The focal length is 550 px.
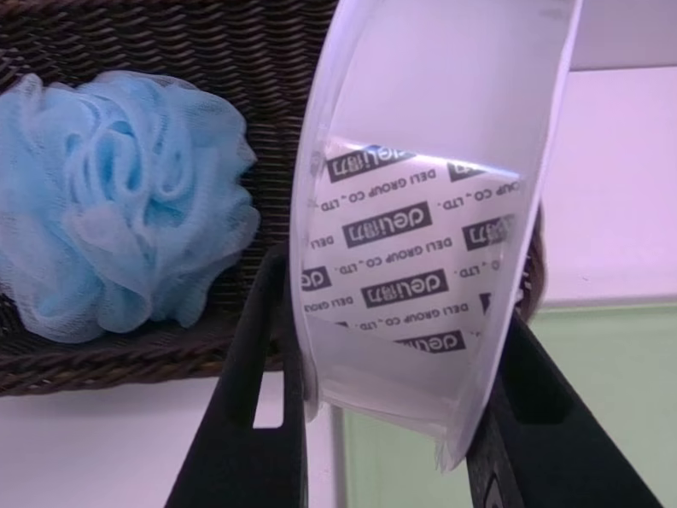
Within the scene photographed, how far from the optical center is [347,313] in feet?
0.233

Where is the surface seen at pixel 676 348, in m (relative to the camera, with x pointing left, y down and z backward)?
(-0.201, 0.057, -0.326)

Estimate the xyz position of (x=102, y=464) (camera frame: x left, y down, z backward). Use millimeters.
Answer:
(139, 124, -315)

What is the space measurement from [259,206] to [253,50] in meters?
0.090

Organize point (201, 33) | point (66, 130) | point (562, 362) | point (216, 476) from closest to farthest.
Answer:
1. point (216, 476)
2. point (66, 130)
3. point (201, 33)
4. point (562, 362)

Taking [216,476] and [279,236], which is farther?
[279,236]

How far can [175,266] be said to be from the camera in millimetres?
253

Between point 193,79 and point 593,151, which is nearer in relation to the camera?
point 193,79

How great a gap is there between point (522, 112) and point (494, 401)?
35 millimetres

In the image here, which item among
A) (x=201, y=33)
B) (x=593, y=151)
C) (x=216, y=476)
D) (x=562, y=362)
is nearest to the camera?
(x=216, y=476)

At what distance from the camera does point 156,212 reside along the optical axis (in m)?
0.247

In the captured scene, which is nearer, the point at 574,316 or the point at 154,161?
the point at 154,161

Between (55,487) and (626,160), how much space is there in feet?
1.351

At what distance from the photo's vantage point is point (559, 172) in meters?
0.367

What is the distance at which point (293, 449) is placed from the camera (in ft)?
0.198

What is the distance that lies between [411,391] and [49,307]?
0.680ft

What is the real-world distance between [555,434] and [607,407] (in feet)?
0.969

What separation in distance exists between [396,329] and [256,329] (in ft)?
0.068

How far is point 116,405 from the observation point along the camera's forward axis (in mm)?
325

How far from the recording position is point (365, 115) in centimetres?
6.8

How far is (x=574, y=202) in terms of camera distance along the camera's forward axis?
360 millimetres

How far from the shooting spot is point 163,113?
0.849ft

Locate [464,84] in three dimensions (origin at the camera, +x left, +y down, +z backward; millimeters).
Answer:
(-15, -21, -68)
